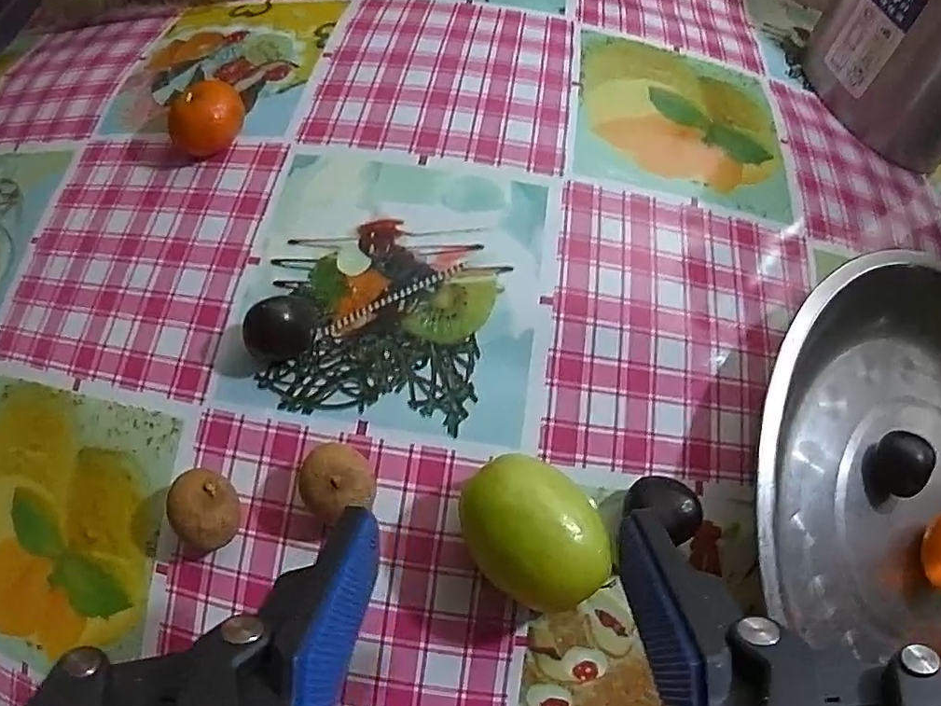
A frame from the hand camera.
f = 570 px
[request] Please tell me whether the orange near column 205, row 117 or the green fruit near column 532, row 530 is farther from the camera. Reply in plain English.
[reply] I think the orange.
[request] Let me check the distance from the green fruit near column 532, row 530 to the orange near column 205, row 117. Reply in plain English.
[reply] They're about 0.211 m apart.
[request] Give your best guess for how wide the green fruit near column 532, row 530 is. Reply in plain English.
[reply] Somewhere near 0.037 m.
